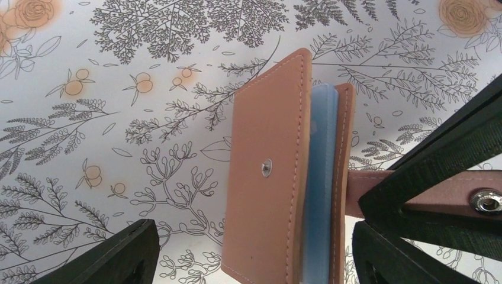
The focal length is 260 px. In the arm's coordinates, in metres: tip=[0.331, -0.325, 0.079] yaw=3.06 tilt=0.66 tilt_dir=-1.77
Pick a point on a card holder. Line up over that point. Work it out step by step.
Card holder: at (264, 257)
Where the gripper would land: (252, 226)
Error right in the picture ≈ 0.005 m
Error up in the picture ≈ -0.012 m
Picture right, in the arm's axes = (cos(yaw), sin(yaw)) = (cos(3.06), sin(3.06)) = (-0.997, 0.082)
Picture up, in the arm's axes = (-sin(yaw), cos(yaw)) = (-0.082, -0.997)
Move = error right × picture right + error up × picture up = 0.005 × (-0.997, 0.082) + (-0.012) × (-0.082, -0.997) = (-0.004, 0.012) m
Goal = tip + move = (0.331, -0.325) + (-0.004, 0.012) = (0.327, -0.313) m
Length of the move = √((-0.004)² + 0.012²) = 0.013 m
Lined up before the move (within 0.02 m)? 0.013 < 0.02, so yes
